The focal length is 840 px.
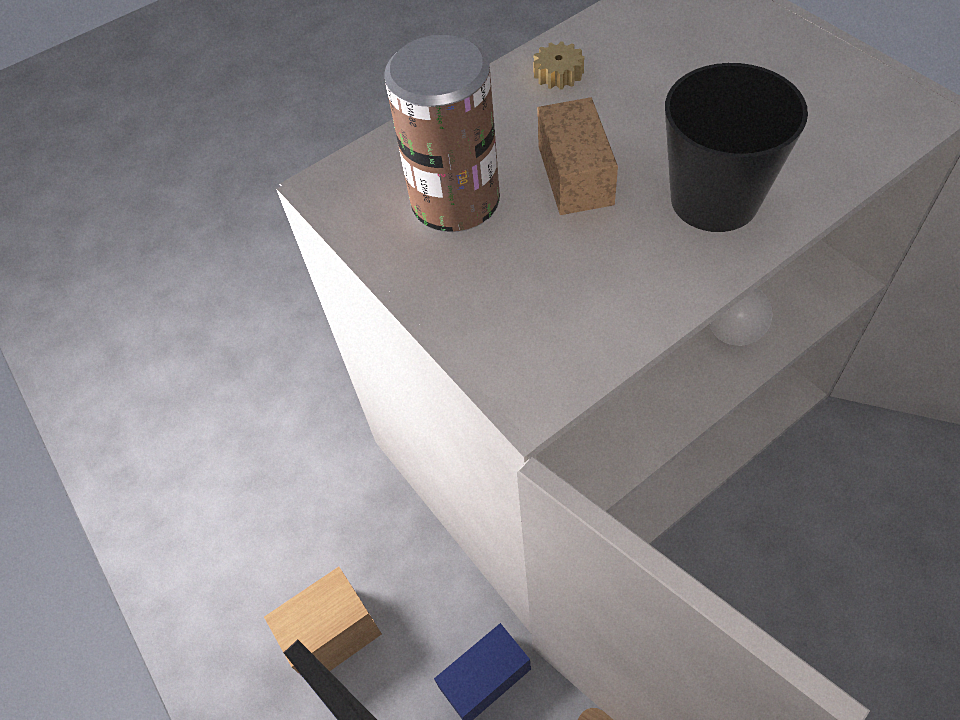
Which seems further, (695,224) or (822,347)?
(822,347)

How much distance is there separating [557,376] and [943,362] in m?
0.550

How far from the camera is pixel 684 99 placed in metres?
0.561

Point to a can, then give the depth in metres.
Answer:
[445,130], 0.519 metres

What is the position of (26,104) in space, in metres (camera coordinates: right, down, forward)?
(-0.755, -0.426, 1.391)

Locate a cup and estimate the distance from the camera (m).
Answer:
[729, 125], 0.586 m

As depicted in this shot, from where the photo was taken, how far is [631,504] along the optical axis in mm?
918

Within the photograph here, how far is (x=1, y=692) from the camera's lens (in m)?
1.473

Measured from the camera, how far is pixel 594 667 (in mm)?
710

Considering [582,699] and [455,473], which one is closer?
[455,473]

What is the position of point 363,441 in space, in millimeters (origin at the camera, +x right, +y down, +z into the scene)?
(-139, 97, 997)

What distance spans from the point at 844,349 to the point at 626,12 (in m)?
0.432

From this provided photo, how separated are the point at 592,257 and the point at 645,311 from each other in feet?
0.189

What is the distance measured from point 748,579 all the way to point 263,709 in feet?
1.688

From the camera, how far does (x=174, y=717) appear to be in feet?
2.763

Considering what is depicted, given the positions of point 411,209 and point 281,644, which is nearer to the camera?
point 411,209

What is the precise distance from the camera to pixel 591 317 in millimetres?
554

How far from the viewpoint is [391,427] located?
83.8 cm

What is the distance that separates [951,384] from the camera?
0.895 metres
